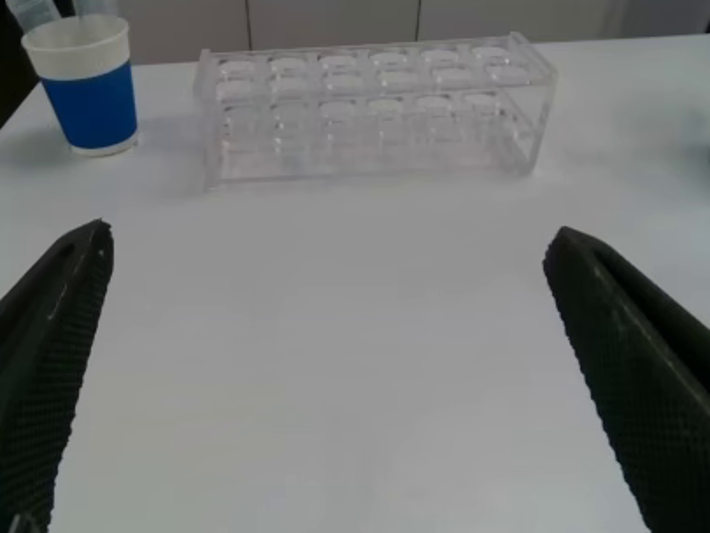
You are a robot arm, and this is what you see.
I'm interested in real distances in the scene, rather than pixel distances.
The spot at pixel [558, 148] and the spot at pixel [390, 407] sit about 10.8 in from each other.
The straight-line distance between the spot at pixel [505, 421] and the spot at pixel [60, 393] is 8.8 in.
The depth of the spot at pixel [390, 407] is 10.7 in.
